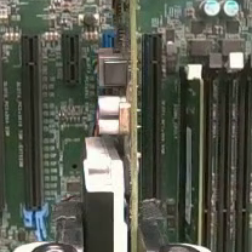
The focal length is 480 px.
Input: Depth-wise, the gpu at (104, 177) or the spot at (144, 126): which comes first?
Output: the gpu at (104, 177)
Input: Can you tell how far the spot at (54, 52) is from the camera? [centimeters]
Output: 24.1 cm
Input: Work out how far the spot at (241, 96) is from the camera's viewpoint. [centimeters]
Output: 25.3 cm
Input: camera to the spot at (35, 141) distance pls
[centimeters]
Output: 24.1 cm
Input: Determine whether the spot at (139, 92) is located at a distance greater than 10 cm from the camera. (Y/N)
Output: Y
Input: the camera and the spot at (50, 24) more than 36 cm apart? (Y/N)
Output: N
Input: So how far is the spot at (58, 57) from the gpu at (104, 177)? [centimeters]
Output: 12.0 cm
Input: Distance from camera to the spot at (58, 57): does it exceed 10 cm? (Y/N)
Output: Y
